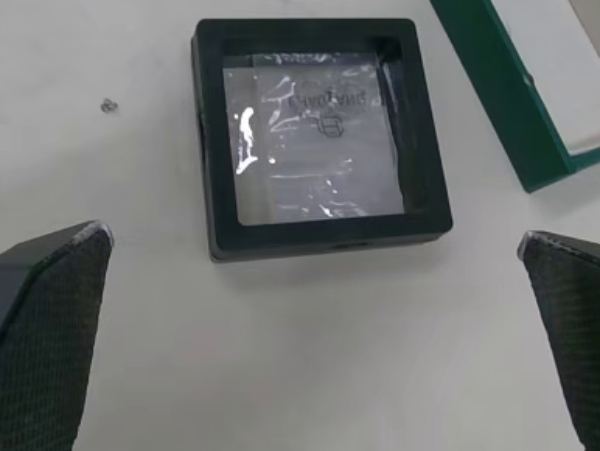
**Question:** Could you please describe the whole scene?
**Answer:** A square, dark-framed case with a clear window lies on a pale, smooth surface, and a clear plastic bag shows through the window. Part of a green-edged object with a white face is at the upper right, and a tiny metallic piece lies to the left. Two dark, textured gripper fingers reach in from the left and right edges.

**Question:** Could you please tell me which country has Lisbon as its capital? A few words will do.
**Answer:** Portugal

**Question:** Work out how far the spot at pixel <252, 122> is from the camera's viewpoint.
**Answer:** 176 mm

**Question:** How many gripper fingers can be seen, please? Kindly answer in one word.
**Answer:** Two

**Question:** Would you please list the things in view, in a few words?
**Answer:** Dark-framed case, plastic bag, green-edged object, tiny metallic piece, gripper fingers

**Question:** How far does the spot at pixel <202, 336> sit from the point at <317, 157>?
**Answer:** 60 mm

